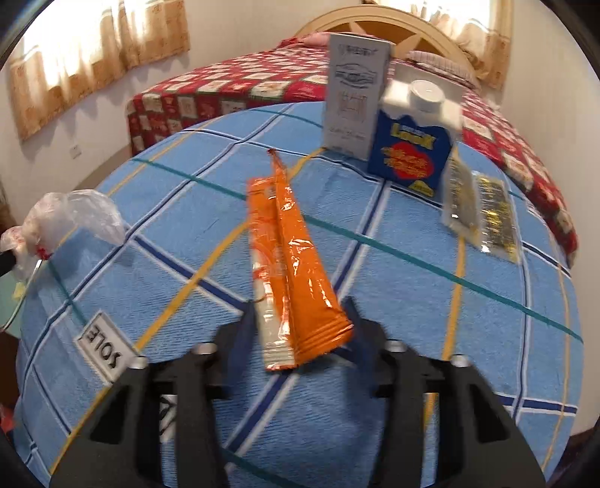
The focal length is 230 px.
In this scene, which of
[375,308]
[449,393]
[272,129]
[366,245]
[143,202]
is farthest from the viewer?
[272,129]

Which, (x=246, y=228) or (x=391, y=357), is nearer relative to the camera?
(x=391, y=357)

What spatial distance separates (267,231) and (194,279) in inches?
2.26

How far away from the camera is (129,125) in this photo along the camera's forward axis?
0.768 m

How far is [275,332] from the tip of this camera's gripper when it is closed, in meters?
0.025

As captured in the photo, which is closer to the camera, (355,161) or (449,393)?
(449,393)

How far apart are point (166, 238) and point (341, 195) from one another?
14.4cm

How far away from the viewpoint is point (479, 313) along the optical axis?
0.120 meters

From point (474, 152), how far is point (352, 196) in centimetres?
23.2

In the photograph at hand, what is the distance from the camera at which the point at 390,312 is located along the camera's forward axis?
127 mm

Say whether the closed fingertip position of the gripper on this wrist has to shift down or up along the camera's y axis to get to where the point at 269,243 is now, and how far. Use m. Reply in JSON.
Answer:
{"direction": "up", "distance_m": 0.038}

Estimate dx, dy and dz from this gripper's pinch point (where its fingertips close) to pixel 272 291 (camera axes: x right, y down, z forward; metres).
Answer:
(-0.014, -0.013, -0.009)

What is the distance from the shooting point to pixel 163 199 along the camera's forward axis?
0.182 meters

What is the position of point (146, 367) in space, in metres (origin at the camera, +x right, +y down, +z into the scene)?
(-0.053, 0.043, 0.061)

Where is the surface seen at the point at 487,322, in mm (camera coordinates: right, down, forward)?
(134, 54, 115)

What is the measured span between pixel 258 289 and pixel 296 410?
0.068m

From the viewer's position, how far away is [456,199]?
0.566ft

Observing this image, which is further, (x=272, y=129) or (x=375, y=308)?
(x=272, y=129)

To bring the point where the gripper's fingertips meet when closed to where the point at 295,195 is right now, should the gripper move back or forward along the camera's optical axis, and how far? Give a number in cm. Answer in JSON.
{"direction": "forward", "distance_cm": 5.6}

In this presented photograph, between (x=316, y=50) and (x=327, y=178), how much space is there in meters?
1.677

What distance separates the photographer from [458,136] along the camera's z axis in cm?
14.4

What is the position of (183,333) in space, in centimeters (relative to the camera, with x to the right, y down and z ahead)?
(-6.6, 5.1, 11.7)

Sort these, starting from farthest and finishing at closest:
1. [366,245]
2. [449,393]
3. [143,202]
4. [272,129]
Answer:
[272,129] > [143,202] > [366,245] > [449,393]

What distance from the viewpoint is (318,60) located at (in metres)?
0.807

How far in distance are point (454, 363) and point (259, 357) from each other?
93 mm

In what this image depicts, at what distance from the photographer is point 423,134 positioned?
16.1 centimetres

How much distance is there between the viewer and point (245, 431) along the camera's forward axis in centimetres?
8.6
